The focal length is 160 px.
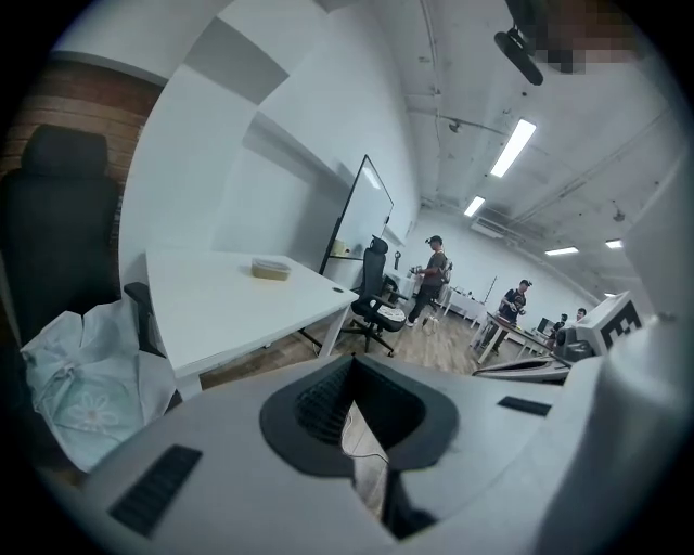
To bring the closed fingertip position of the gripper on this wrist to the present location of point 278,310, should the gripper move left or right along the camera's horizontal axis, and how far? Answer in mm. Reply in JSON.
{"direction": "left", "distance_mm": 211}

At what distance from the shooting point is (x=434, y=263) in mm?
2594

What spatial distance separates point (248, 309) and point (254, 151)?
0.916 meters

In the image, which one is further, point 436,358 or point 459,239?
point 459,239

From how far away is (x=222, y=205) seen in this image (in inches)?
28.88

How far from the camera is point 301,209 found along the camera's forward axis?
1.252m

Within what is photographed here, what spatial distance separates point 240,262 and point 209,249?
17.5 centimetres

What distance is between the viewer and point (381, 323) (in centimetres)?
142.8

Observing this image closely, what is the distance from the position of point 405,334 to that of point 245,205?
8.008 feet

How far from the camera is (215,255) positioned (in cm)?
61.1

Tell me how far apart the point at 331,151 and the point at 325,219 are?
0.651m

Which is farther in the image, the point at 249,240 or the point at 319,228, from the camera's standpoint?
the point at 319,228

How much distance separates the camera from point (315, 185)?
1.249 metres

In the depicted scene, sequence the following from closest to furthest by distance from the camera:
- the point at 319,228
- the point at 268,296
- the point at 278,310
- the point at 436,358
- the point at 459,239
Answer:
the point at 278,310, the point at 268,296, the point at 319,228, the point at 436,358, the point at 459,239

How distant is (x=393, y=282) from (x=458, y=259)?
10.912 feet

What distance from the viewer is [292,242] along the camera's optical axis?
1.320 meters

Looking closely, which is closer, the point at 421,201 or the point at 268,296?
the point at 268,296

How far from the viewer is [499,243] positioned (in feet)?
13.113

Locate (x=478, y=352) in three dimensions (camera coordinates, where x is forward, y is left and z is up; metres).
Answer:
(2.448, -2.460, -1.470)

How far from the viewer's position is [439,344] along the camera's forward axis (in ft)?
7.682

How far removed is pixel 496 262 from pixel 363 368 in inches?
238.47

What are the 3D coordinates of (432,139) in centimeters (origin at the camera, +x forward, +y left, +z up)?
(203.5, -135.7, 222.2)

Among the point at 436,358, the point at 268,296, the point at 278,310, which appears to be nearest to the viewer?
the point at 278,310

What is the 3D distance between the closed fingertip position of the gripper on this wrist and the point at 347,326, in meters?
1.966

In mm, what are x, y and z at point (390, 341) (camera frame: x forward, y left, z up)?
(1958, -536, -848)

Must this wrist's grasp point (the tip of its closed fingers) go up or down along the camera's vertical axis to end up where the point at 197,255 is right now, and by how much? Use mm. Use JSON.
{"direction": "up", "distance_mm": 137}

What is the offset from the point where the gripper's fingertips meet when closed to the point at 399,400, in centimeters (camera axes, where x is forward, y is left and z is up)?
(-4.8, -1.5, -0.4)
